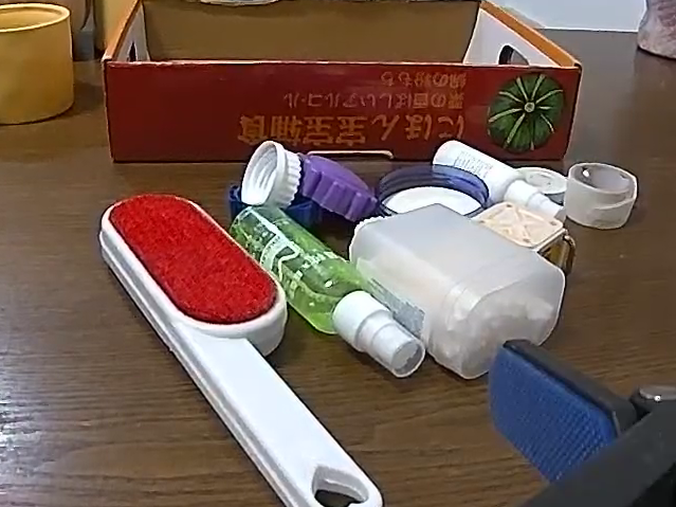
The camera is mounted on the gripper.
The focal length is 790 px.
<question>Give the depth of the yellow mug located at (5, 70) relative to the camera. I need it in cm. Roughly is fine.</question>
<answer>approx. 58 centimetres</answer>
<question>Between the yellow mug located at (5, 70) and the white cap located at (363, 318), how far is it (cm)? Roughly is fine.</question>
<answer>approx. 37 centimetres</answer>
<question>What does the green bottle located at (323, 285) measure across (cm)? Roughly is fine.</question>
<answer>approx. 3 centimetres</answer>
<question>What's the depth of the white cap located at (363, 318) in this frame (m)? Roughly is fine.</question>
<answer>approx. 0.32 metres</answer>
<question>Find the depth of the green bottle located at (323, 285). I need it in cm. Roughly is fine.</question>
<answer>approx. 34 centimetres</answer>
